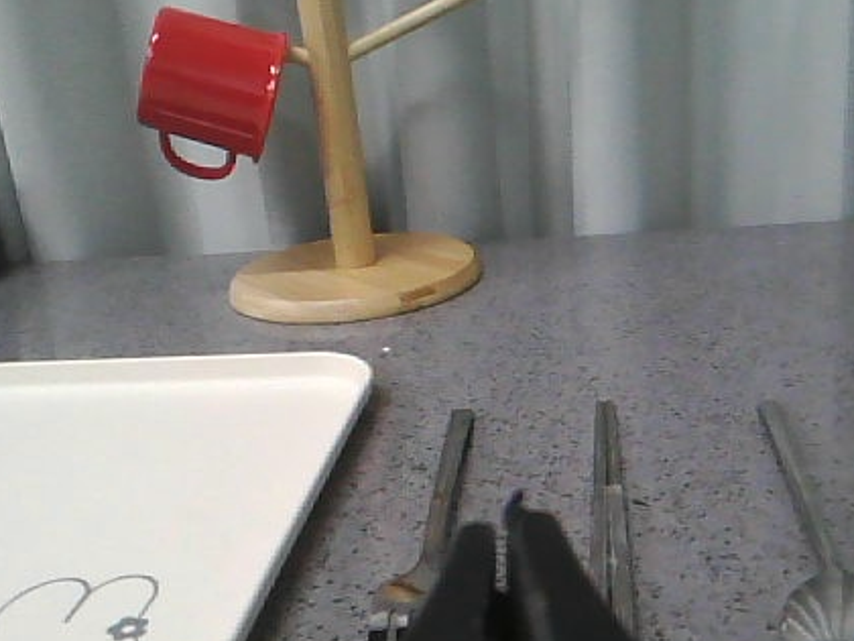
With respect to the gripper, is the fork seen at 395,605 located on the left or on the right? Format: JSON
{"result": "left"}
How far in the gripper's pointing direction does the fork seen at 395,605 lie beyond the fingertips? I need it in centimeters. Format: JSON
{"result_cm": 13.1}
